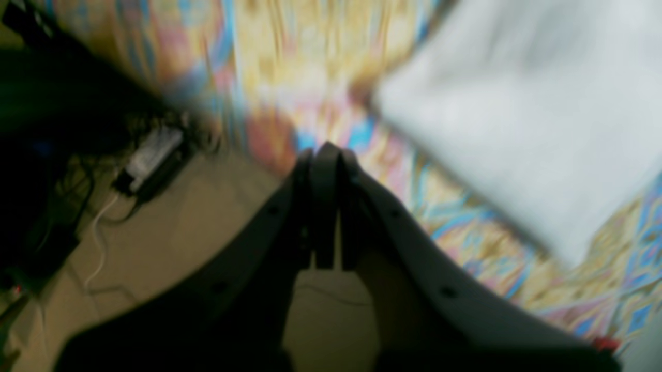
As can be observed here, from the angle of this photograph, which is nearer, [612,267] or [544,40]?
[544,40]

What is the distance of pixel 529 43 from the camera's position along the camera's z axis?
0.515 ft

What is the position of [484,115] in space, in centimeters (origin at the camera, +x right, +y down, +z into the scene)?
(9.0, -4.1, 16.6)

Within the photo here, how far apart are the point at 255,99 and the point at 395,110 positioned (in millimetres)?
76

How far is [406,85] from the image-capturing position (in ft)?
0.510

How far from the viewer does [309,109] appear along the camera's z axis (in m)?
0.152

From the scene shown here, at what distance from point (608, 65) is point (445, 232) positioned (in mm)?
138

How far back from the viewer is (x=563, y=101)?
16.9cm

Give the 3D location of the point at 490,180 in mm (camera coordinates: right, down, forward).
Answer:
(100, -4, 178)

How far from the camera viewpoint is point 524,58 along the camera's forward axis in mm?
159

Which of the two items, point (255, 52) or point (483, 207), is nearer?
point (255, 52)

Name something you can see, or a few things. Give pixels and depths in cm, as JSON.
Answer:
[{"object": "blurred white sheet", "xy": [522, 113], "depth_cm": 16.8}]

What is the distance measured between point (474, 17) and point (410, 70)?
0.140ft

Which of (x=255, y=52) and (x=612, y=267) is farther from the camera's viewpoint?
(x=612, y=267)

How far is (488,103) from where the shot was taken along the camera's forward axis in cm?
16.4

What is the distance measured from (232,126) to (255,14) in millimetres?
56

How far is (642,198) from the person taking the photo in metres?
0.194

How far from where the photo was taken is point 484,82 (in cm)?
16.0
